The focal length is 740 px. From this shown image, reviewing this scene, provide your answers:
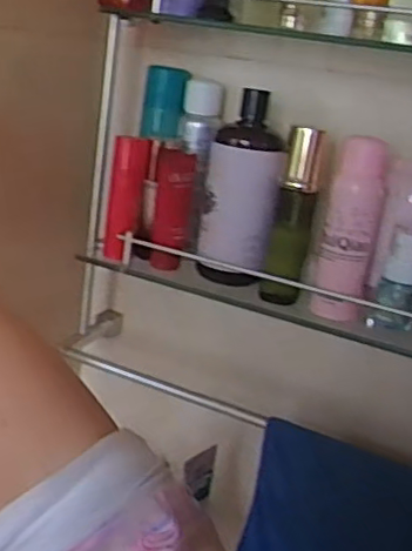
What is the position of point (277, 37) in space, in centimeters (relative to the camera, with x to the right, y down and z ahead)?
(6.6, -22.1, 68.3)

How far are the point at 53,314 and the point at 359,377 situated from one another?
1.051 feet

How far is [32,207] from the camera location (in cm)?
73.4

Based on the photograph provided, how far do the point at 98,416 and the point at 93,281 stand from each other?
51.4cm

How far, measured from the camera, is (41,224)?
746mm

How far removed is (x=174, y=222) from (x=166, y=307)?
14.9 centimetres

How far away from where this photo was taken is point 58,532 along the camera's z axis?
0.815 ft

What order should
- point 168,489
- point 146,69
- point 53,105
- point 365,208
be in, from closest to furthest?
1. point 168,489
2. point 365,208
3. point 53,105
4. point 146,69

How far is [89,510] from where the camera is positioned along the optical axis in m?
0.249

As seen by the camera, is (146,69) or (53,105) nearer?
(53,105)

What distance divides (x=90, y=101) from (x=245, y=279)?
240mm

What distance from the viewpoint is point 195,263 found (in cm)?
72.8

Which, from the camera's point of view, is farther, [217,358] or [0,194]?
[217,358]

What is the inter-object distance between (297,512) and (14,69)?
49.6 cm

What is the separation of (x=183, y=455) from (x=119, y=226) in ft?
1.010

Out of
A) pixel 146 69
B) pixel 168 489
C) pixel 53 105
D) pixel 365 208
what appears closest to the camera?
pixel 168 489

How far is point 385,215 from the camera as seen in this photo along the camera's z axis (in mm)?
655

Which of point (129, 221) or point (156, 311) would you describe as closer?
point (129, 221)

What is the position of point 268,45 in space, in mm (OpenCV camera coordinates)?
(59, -218, 696)

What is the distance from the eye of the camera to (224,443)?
856 millimetres

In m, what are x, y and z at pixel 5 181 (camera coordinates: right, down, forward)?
(-0.196, -0.092, 0.716)

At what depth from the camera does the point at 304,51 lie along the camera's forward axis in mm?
668

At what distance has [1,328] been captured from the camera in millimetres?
266
